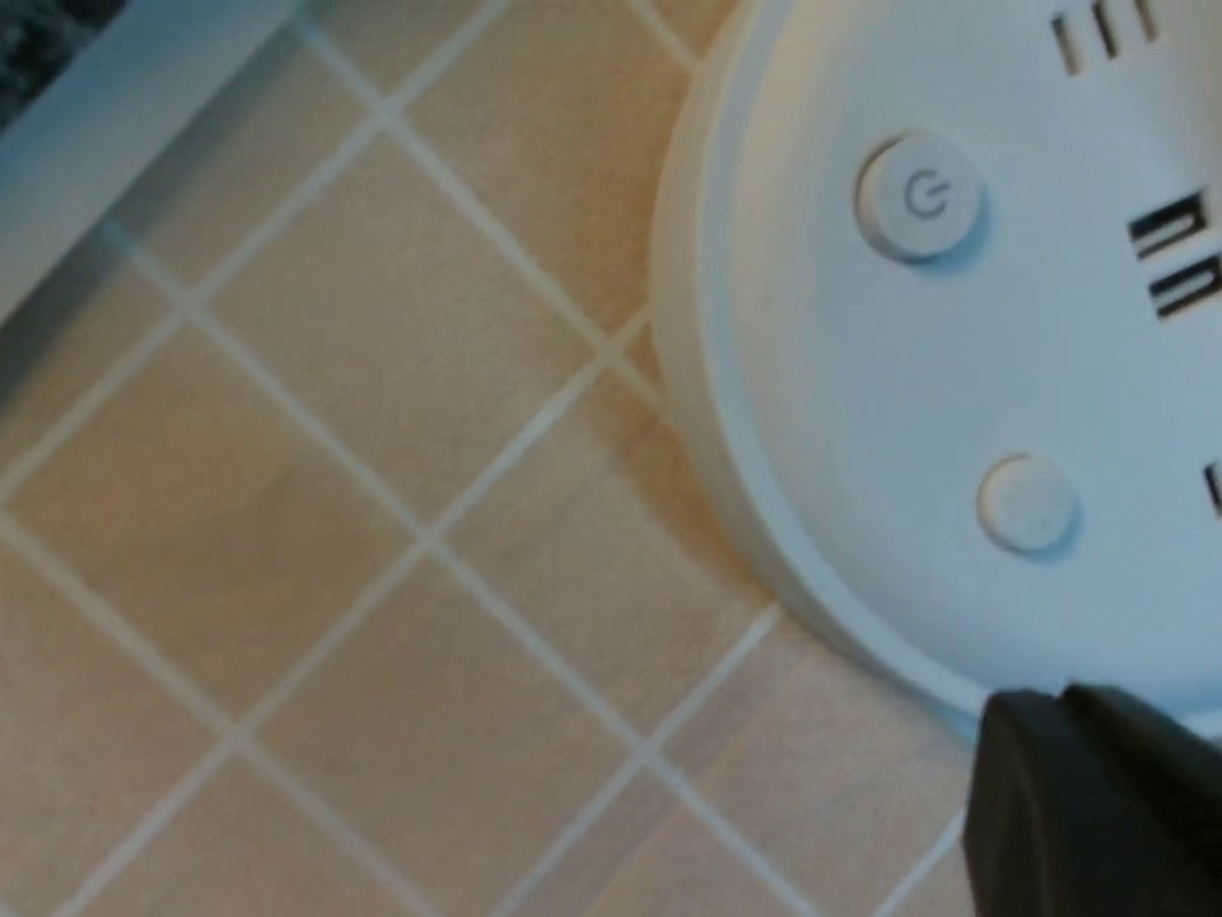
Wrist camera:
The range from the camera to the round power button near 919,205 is 6 inches.
